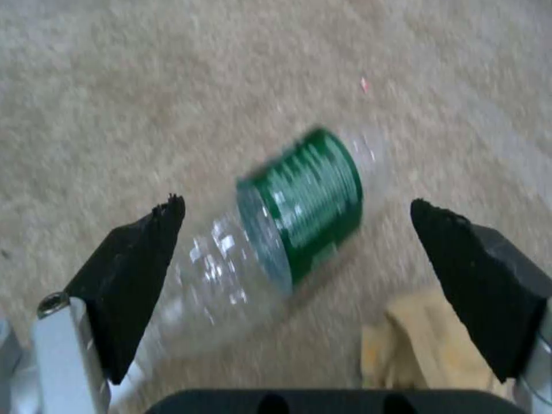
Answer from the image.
distance from camera to point 326,78 - 28cm
the green-labelled bottle at 299,213 vs the yellow-brown wrapper at 420,338 closest - the green-labelled bottle
distance camera to point 227,242 - 19cm
point 290,24 depth from viewpoint - 32cm
point 334,342 depth - 17cm
